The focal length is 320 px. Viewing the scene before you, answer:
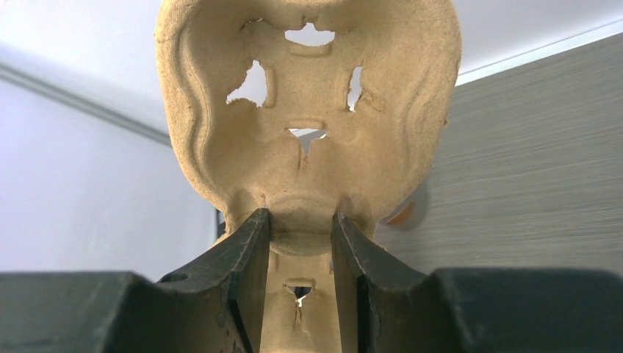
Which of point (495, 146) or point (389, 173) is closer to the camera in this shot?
point (389, 173)

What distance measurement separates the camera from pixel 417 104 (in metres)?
0.112

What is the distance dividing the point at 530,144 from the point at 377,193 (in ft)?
1.695

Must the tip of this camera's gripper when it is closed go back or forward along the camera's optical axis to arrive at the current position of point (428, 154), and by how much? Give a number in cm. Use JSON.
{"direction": "back", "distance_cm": 2.8}

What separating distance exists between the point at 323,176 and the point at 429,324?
10.8 cm

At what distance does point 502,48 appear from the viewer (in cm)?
56.6

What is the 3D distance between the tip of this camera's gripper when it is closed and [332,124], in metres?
0.047

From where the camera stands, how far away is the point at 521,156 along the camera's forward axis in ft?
1.719

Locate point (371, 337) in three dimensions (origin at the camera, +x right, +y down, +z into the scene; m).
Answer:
(0.013, 0.033, 0.065)

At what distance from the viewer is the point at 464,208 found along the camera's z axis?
555 millimetres

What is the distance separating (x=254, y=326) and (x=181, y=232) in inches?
35.93

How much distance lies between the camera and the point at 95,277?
1.32 inches

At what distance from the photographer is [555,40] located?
538 mm

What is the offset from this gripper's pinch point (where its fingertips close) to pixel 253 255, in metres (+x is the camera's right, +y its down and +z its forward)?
(-0.014, 0.005, -0.050)

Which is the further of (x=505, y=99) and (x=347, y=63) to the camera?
(x=505, y=99)

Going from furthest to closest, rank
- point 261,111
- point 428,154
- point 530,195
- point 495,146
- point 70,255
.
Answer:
point 70,255 > point 495,146 > point 530,195 > point 261,111 > point 428,154

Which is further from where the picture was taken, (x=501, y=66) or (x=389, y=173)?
(x=501, y=66)

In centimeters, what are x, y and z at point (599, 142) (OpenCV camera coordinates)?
(43.5, -5.7, 46.8)

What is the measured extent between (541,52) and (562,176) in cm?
22.9

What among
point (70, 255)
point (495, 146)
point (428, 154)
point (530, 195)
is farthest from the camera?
point (70, 255)

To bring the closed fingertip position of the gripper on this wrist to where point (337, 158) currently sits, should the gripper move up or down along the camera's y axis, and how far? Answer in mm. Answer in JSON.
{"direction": "up", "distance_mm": 28}

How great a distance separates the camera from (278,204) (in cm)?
14.4

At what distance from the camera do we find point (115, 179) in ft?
2.648

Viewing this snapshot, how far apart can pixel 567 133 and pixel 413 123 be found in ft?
1.750

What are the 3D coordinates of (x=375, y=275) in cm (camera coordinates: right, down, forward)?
(1.6, 2.3, 7.5)

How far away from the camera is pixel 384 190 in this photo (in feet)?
0.444

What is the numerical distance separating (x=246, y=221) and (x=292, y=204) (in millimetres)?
24
